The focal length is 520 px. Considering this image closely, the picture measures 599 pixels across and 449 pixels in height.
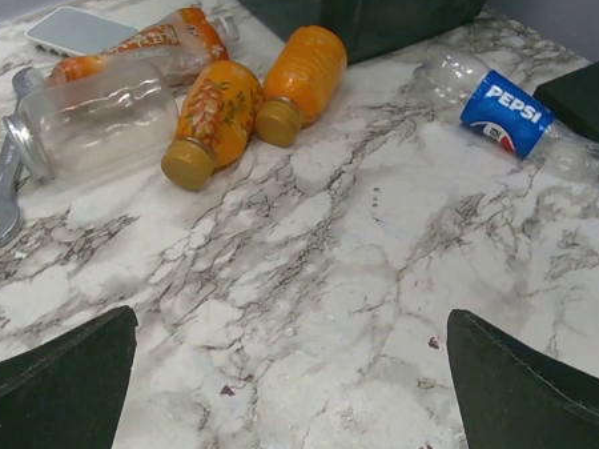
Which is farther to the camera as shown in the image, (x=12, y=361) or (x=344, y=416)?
(x=344, y=416)

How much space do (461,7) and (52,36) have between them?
1.507ft

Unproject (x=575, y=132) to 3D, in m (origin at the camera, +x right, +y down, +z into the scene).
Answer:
(0.285, -0.094, 0.532)

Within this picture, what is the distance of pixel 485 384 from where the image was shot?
113 mm

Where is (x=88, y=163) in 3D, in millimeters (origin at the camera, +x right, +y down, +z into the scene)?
(-175, -50, 440)

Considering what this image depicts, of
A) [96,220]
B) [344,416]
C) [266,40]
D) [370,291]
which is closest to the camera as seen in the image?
[344,416]

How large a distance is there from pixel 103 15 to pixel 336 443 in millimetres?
547

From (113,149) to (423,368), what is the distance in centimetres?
30.6

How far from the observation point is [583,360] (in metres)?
0.377

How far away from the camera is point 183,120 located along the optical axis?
0.443m

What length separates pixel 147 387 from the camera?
13.53 inches

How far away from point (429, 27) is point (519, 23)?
0.502ft

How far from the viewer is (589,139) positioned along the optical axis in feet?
1.711

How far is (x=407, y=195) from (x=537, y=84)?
25.4 cm

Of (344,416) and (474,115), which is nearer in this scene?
(344,416)

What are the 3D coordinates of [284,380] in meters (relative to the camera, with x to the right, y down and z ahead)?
(-0.010, 0.107, 0.352)

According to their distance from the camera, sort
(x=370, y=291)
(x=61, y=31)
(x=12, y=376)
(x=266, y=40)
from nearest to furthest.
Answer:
1. (x=12, y=376)
2. (x=370, y=291)
3. (x=61, y=31)
4. (x=266, y=40)

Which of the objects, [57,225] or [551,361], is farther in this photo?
[57,225]

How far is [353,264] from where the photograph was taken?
419 millimetres

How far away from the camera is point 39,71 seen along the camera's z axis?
529 millimetres

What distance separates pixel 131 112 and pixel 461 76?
1.058ft

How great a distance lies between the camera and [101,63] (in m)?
0.460

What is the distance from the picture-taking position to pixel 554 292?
41.4 cm
